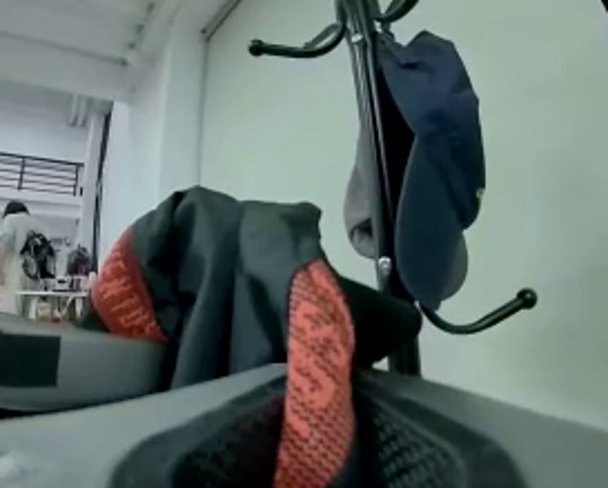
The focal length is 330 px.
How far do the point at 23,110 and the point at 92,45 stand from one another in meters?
5.520

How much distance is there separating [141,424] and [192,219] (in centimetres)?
8.8

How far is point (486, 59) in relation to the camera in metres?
0.566

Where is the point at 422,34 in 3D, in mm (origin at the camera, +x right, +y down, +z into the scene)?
(121, -215, 293)

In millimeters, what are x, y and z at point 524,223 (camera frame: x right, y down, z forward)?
(390, -27, 527)

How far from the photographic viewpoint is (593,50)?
0.404 meters

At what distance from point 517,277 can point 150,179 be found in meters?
1.742

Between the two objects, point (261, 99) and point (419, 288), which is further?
point (261, 99)

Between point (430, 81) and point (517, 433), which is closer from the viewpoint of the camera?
point (517, 433)

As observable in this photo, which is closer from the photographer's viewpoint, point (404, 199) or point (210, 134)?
point (404, 199)

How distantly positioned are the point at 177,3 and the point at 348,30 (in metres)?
1.948

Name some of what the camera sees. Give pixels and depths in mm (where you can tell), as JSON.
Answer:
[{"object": "garment", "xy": [308, 391]}, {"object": "rack", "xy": [368, 34], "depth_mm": 312}]

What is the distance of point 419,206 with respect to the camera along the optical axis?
0.236m

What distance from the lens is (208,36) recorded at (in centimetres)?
178.0

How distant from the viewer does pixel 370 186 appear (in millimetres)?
313

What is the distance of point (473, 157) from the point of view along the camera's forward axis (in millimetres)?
233

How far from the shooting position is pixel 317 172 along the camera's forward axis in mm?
978

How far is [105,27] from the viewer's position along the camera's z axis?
202.1 centimetres
